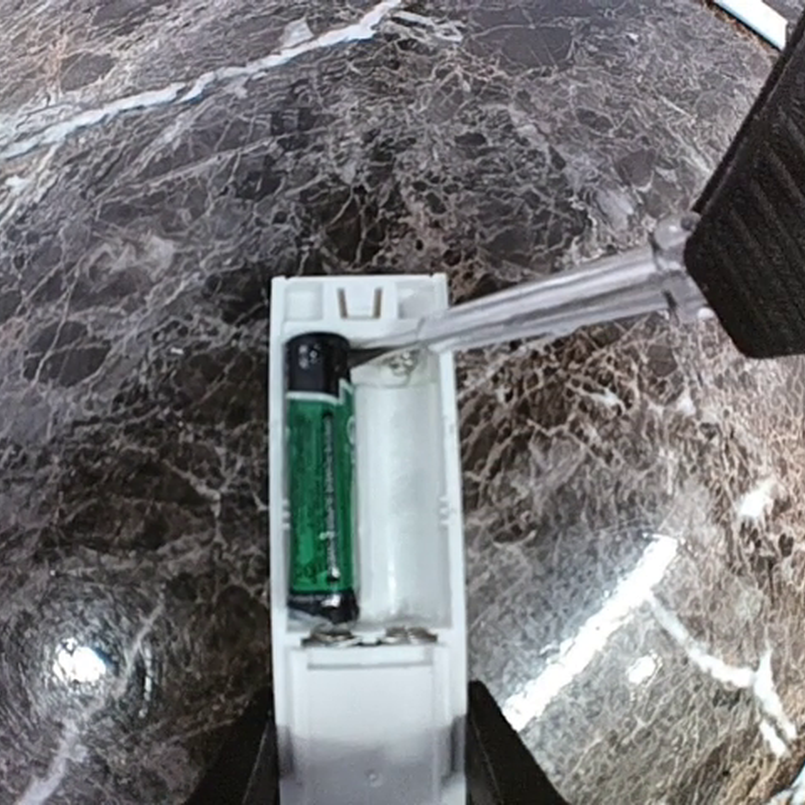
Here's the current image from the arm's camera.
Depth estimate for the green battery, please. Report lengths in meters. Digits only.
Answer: 0.084
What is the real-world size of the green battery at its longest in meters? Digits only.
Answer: 0.042
